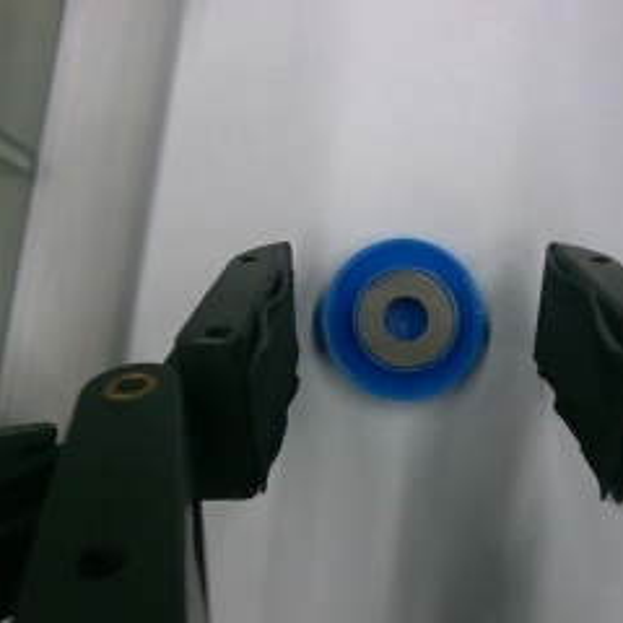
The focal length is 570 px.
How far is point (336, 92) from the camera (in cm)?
11.2
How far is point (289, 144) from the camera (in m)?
0.11
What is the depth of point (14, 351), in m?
0.11
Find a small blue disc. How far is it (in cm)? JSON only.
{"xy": [403, 310], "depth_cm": 10.5}
